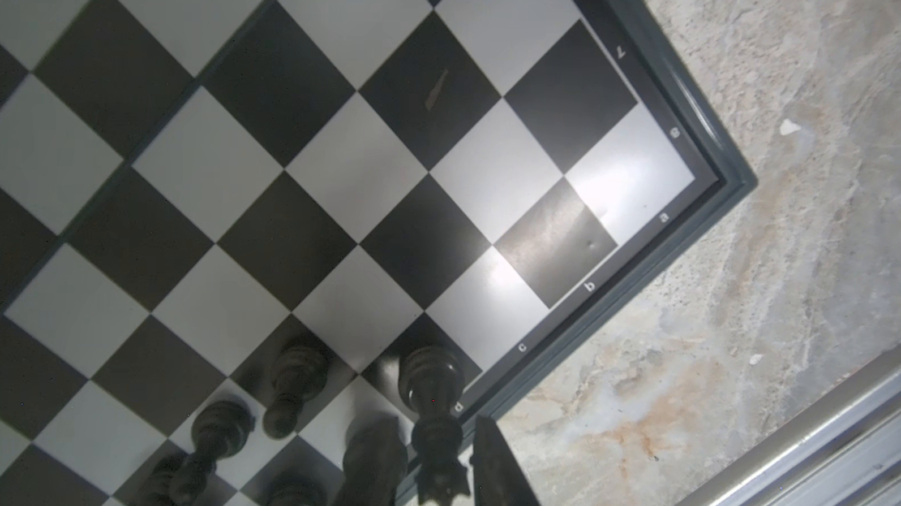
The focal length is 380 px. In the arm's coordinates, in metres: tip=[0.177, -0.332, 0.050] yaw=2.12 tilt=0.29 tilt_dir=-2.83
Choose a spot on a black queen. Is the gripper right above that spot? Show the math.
Black queen: pixel (430, 379)
Spot straight below the gripper: (432, 439)
Gap right in the picture ≈ 0.000 m
Gap up in the picture ≈ 0.006 m
Picture right, in the arm's axes = (cos(yaw), sin(yaw)) = (cos(2.12), sin(2.12)) = (-0.522, 0.853)
Picture up, in the arm's axes = (-sin(yaw), cos(yaw)) = (-0.853, -0.522)
Move = gap right × picture right + gap up × picture up = 0.000 × (-0.522, 0.853) + 0.006 × (-0.853, -0.522) = (-0.005, -0.003) m
Target = tip + move = (0.177, -0.332) + (-0.005, -0.003) = (0.172, -0.335) m
Length of the move = √((-0.005)² + (-0.003)²) = 0.006 m
Lined up (within 0.02 m)? 0.006 < 0.02, so yes
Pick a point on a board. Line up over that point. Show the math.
Board: pixel (264, 94)
Spot straight below the gripper: (432, 439)
Gap right in the picture ≈ -0.042 m
Gap up in the picture ≈ 0.079 m
Picture right, in the arm's axes = (cos(yaw), sin(yaw)) = (cos(2.12), sin(2.12)) = (-0.522, 0.853)
Picture up, in the arm's axes = (-sin(yaw), cos(yaw)) = (-0.853, -0.522)
Move = gap right × picture right + gap up × picture up = -0.042 × (-0.522, 0.853) + 0.079 × (-0.853, -0.522) = (-0.045, -0.077) m
Target = tip + move = (0.177, -0.332) + (-0.045, -0.077) = (0.132, -0.409) m
Length of the move = √((-0.045)² + (-0.077)²) = 0.089 m
Lined up already (within 0.02 m)? 0.089 ≥ 0.02, so no
